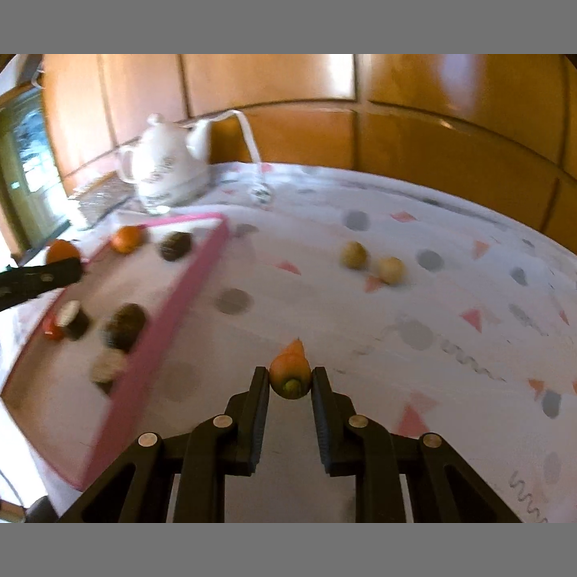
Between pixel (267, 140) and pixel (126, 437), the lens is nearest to pixel (126, 437).
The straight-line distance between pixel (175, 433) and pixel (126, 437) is 0.04 meters.
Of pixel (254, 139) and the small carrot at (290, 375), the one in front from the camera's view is the small carrot at (290, 375).
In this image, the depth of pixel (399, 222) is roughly 0.27 meters.
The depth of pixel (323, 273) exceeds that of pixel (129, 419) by 0.11 meters.
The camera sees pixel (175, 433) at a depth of 0.12 meters.
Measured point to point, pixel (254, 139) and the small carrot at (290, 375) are 0.48 meters apart.
